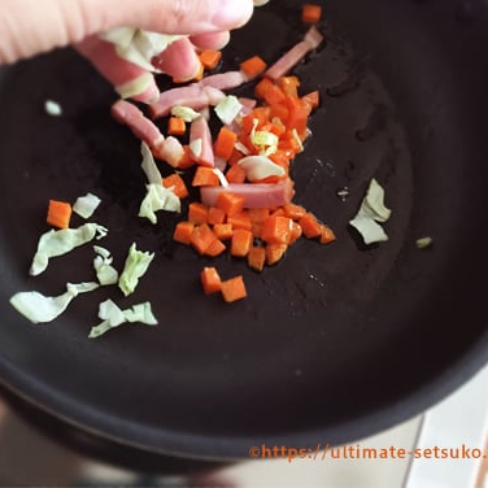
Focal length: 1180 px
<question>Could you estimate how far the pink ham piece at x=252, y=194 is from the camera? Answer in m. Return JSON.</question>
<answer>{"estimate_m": 0.485}</answer>
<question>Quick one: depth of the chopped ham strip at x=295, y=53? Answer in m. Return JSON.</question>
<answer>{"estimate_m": 0.511}</answer>
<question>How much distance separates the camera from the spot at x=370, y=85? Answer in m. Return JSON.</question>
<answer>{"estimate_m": 0.519}</answer>
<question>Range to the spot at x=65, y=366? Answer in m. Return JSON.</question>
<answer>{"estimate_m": 0.459}</answer>
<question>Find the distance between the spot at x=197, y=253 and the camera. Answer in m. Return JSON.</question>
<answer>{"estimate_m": 0.484}</answer>
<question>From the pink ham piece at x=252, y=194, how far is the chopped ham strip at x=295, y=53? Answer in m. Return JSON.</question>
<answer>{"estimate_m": 0.070}</answer>
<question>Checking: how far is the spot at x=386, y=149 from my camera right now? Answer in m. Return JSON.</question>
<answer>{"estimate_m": 0.506}</answer>
